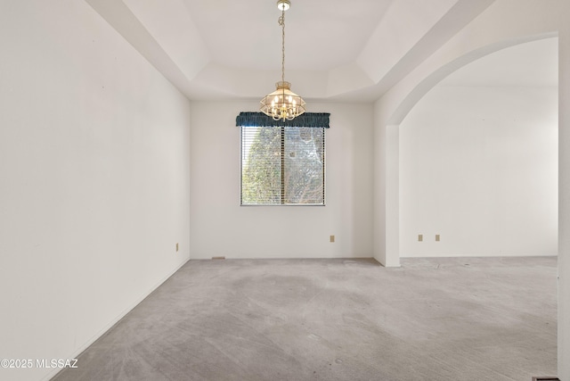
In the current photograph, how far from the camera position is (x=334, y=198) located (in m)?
4.69

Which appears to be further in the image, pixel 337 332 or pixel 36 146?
pixel 337 332

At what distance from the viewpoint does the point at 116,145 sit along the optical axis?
8.03ft

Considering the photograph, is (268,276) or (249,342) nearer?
(249,342)

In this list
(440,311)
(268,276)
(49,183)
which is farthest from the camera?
(268,276)

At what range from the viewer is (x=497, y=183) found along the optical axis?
4801 mm

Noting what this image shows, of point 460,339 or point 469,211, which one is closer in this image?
point 460,339

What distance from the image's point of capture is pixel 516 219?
4805 mm

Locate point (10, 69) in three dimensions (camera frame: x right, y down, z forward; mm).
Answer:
(-1497, -660, 1457)

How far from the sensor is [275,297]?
2.97 m

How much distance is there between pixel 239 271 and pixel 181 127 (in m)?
2.37

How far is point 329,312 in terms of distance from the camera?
2605 mm

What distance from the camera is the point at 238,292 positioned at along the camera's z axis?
3121mm

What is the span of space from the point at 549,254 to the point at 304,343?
534 cm

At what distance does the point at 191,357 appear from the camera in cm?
191

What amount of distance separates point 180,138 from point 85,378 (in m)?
3.14

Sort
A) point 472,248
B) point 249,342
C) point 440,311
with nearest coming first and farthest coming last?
1. point 249,342
2. point 440,311
3. point 472,248

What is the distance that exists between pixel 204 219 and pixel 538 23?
4.46 metres

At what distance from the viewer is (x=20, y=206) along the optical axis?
1.51m

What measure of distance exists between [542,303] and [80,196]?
4467 mm

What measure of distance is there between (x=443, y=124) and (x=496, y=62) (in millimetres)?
1178

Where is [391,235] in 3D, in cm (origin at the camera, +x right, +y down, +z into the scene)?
(167, 70, 420)

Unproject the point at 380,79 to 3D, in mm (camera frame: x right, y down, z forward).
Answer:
(1284, -1481, 3586)
